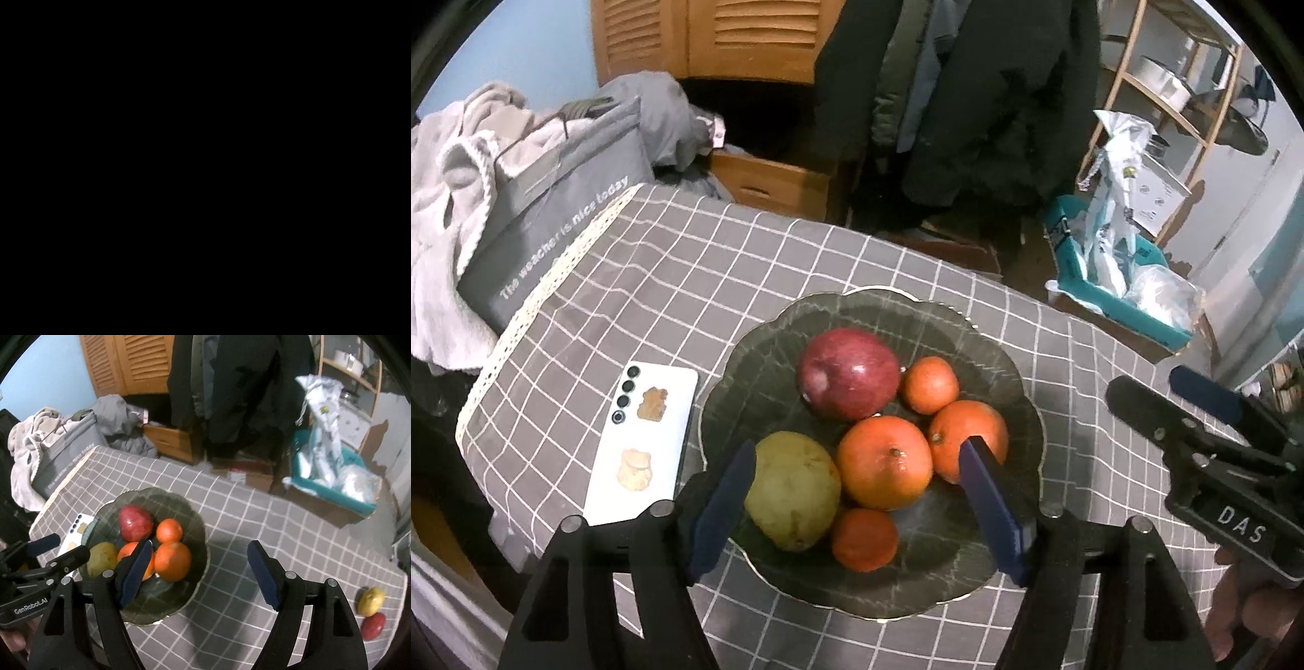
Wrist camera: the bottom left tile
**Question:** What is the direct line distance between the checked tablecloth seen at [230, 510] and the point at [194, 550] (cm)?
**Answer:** About 10.2cm, straight-line.

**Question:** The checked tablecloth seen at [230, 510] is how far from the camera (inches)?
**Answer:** Around 11.4in.

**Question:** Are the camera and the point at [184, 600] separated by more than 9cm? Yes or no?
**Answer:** yes

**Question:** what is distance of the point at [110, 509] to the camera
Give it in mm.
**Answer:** Maybe 296mm.

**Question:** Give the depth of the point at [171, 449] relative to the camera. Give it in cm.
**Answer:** Estimated at 84.8cm.

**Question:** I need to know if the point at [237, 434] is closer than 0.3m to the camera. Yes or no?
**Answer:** no

